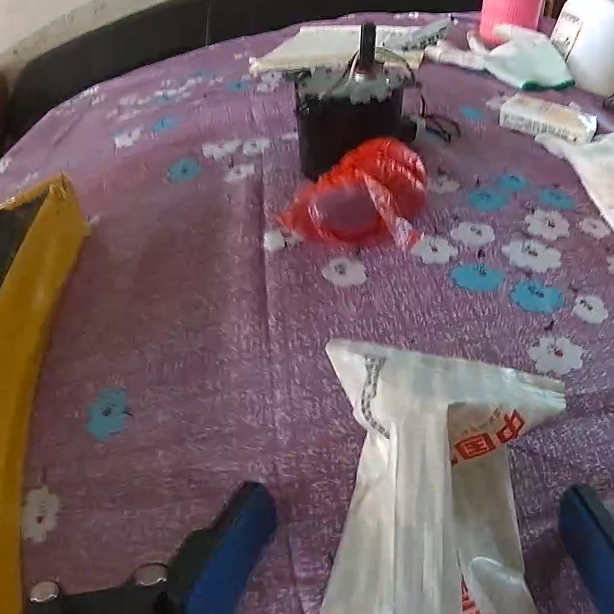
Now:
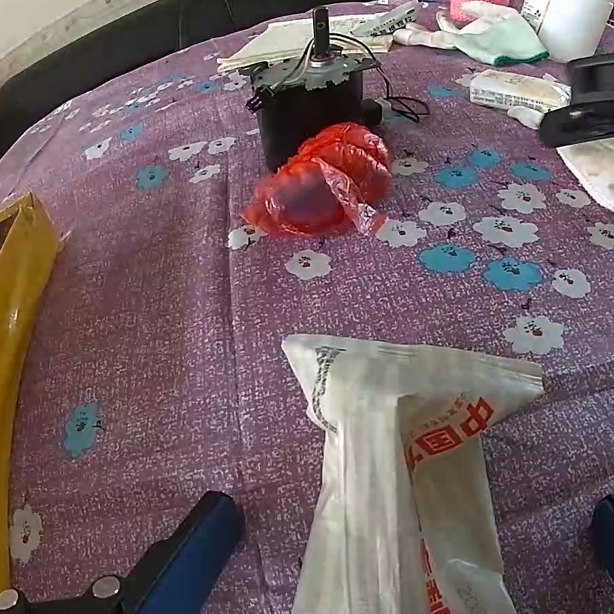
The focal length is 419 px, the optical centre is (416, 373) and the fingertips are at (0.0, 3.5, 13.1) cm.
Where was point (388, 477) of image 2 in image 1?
[436, 477]
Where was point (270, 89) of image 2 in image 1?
[318, 98]
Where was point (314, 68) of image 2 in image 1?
[357, 81]
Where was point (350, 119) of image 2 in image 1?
[390, 134]
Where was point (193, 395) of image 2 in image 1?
[228, 389]
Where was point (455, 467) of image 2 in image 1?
[483, 473]
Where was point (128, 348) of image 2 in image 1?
[160, 338]
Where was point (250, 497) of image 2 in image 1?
[283, 491]
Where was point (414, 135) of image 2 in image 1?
[446, 154]
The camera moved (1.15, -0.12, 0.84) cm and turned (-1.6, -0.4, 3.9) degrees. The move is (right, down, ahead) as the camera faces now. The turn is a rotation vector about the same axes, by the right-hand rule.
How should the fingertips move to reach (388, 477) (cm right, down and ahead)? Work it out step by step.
In image 1: (436, 477)
Lens distortion: small
Without the rotation = (436, 477) rotated by (1.6, 0.4, -3.9) degrees = (445, 463)
Disparity in x = 445 - 388 = 57 px
Pixels from centre = 445 - 416 = 29 px
Depth = (focal length * move right - pixels from centre * move ahead) / disparity = (419 * 1.15 - 29 * 0.84) / 57 = (481.85 - 24.36) / 57 = 457.49 / 57 = 8.0 cm
Right of the camera = (x - centre x) * depth / focal length = (388 - 416) * 8.0 / 419 = -0.5 cm
Down from the camera = (y - centre y) * depth / focal length = (477 - 373) * 8.0 / 419 = 2.0 cm
From the fingertips = (right, down, depth) - fingertips = (-0.5, 2.0, 8.0) - (0.0, 3.5, 13.1) = (-0.5, -1.5, -5.1) cm
Between the fingers? no
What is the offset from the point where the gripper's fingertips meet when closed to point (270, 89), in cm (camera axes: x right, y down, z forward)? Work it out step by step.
In image 1: (318, 98)
Lens distortion: too large to triangulate
Depth by eye ~ 15.4 cm
Right of the camera ~ -6.8 cm
Down from the camera ~ -13.3 cm
From the fingertips = (right, down, depth) - fingertips = (-6.8, -13.3, 15.4) - (0.0, 3.5, 13.1) = (-6.8, -16.8, 2.3) cm
Between the fingers? no
